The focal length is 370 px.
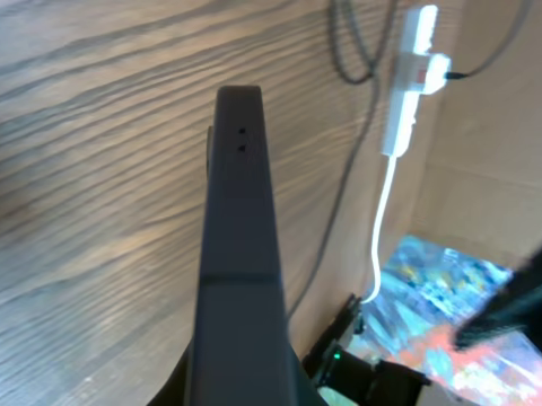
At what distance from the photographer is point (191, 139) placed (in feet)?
0.748

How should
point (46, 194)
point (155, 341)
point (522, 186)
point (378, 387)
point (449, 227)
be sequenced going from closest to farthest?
point (46, 194)
point (155, 341)
point (378, 387)
point (522, 186)
point (449, 227)

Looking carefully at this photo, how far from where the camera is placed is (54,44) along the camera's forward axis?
0.145 meters

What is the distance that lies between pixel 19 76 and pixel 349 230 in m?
0.488

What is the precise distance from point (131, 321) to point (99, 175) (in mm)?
103

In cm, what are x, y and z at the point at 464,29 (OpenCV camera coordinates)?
(41.1, -36.9, 80.5)

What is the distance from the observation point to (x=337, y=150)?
43.5 centimetres

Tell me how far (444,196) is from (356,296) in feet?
1.341

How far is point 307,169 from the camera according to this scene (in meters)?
0.383

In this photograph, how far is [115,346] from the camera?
22.3cm

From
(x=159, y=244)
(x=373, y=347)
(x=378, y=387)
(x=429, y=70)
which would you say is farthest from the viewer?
(x=373, y=347)

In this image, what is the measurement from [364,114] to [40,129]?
40.0 cm

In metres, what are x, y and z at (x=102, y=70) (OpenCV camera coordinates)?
(-0.079, -0.062, 0.165)

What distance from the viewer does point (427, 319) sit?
3.687 feet

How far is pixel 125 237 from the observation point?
20.6cm

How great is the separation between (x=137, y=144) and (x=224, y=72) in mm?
79

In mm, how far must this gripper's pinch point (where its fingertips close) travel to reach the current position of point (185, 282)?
180

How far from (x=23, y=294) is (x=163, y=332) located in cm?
11.5

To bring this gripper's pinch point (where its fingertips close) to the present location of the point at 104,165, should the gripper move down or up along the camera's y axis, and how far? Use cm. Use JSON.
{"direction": "up", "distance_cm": 5.3}

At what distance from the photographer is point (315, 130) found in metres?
0.370

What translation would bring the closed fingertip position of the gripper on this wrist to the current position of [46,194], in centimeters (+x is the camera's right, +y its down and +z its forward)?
(-9.5, -3.8, 6.5)

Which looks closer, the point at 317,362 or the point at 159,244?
the point at 317,362

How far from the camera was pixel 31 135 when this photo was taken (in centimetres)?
14.7

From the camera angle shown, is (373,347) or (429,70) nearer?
(429,70)

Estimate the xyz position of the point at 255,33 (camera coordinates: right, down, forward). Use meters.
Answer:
(-0.011, -0.116, 0.251)

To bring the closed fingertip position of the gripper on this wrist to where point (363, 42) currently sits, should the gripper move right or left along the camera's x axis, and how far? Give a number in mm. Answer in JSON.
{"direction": "right", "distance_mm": 107}

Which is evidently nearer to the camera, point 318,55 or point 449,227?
point 318,55
